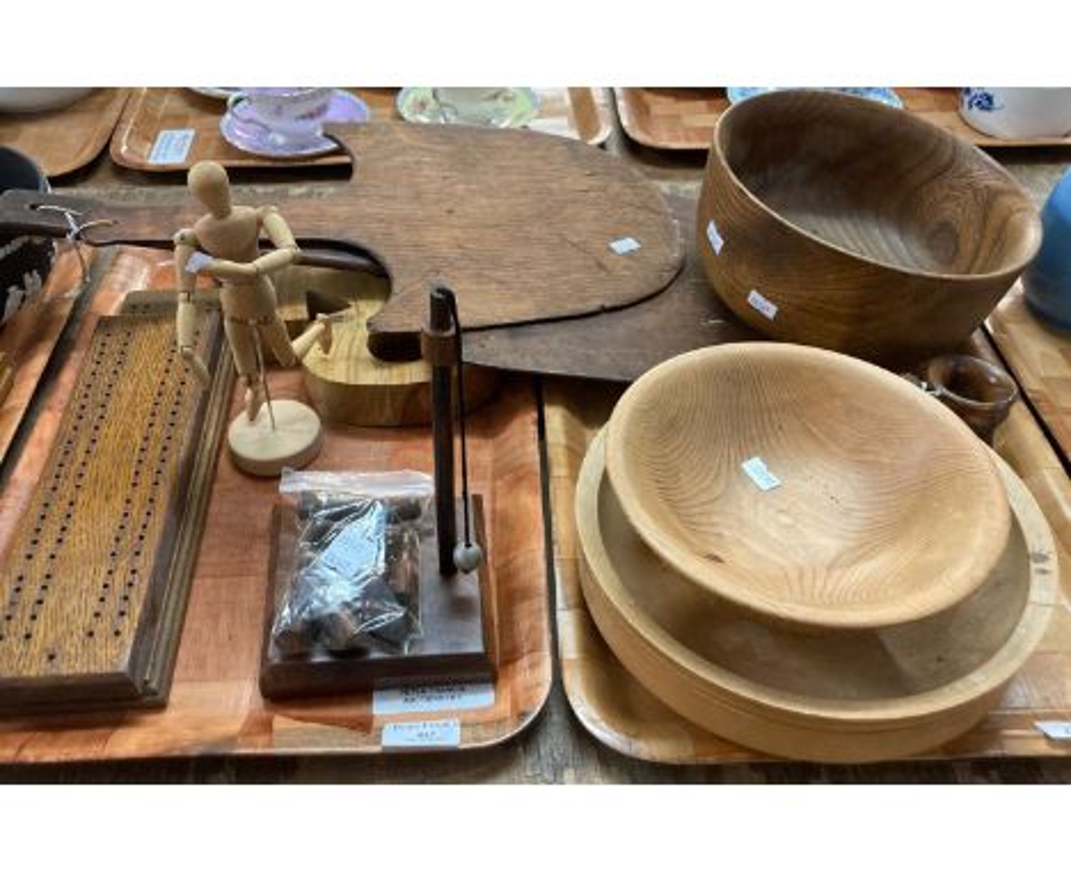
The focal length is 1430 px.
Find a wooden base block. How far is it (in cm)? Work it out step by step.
Pixel: (424, 660)
Endpoints: (262, 653), (495, 616)
Span in the image = √((495 − 262)² + (653 − 616)²) = 236 px
True span ≈ 15.1 cm
Depth = focal length × true span / span in the image = 1430 × 15.1 / 236 = 91.5 cm
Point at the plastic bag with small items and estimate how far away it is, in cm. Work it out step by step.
Pixel: (351, 563)
Endpoints: (326, 653), (376, 474)
Span in the image = √((376 − 326)² + (653 − 474)²) = 186 px
True span ≈ 12.0 cm
Depth = focal length × true span / span in the image = 1430 × 12.0 / 186 = 92.3 cm
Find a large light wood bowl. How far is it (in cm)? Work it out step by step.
Pixel: (815, 669)
Endpoints: (596, 623), (1021, 664)
Span in the image = √((1021 − 596)² + (664 − 623)²) = 427 px
True span ≈ 26.2 cm
Depth = focal length × true span / span in the image = 1430 × 26.2 / 427 = 87.7 cm
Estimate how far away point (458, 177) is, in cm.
122.5
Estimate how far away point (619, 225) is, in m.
1.19
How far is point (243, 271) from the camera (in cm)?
90.7
